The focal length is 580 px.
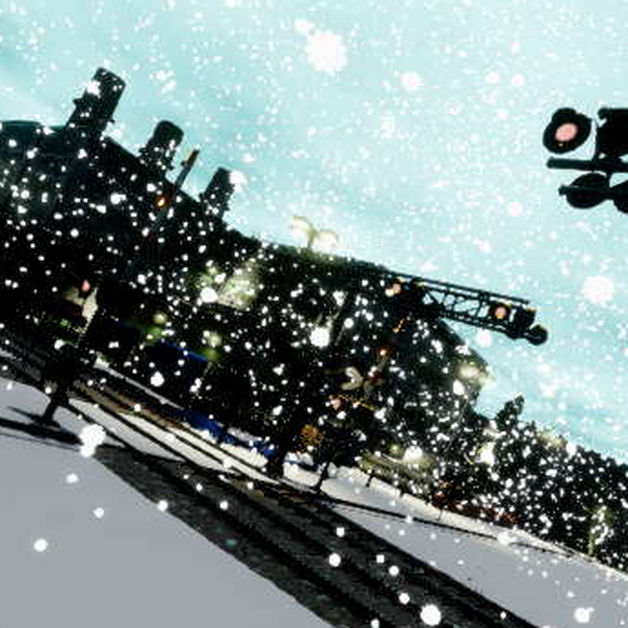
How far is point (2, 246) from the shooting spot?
45.1 meters

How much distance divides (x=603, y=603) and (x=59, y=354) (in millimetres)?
28393

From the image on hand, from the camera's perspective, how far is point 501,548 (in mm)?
33626

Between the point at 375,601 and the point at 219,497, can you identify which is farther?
the point at 219,497

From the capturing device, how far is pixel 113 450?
14.8m

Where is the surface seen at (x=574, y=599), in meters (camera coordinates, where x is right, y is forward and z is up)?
(11.69, 24.61, -12.85)

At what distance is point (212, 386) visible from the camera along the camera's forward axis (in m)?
36.7

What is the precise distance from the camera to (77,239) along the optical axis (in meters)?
44.0

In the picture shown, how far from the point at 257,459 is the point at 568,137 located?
1911cm

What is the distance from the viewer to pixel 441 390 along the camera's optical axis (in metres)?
55.3

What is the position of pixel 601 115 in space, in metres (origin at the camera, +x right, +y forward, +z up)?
(4.44, 8.87, 3.02)

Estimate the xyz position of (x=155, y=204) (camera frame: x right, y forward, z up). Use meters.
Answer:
(-12.39, 47.90, 8.47)

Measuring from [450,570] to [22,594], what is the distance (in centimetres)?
1573

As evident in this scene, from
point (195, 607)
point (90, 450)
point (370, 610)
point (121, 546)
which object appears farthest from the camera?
point (370, 610)

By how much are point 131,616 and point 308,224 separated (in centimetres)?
1917

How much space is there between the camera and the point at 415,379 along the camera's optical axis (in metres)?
51.8

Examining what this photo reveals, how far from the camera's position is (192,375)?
88.8 ft

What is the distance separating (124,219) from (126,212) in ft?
1.96

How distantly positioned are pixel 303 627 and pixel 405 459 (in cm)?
4439

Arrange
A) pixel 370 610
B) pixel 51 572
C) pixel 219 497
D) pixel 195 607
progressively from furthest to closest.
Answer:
pixel 219 497 → pixel 370 610 → pixel 195 607 → pixel 51 572

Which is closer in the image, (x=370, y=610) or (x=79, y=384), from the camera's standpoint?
(x=370, y=610)

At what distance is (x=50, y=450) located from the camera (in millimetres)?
12915

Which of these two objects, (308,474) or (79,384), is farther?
(308,474)
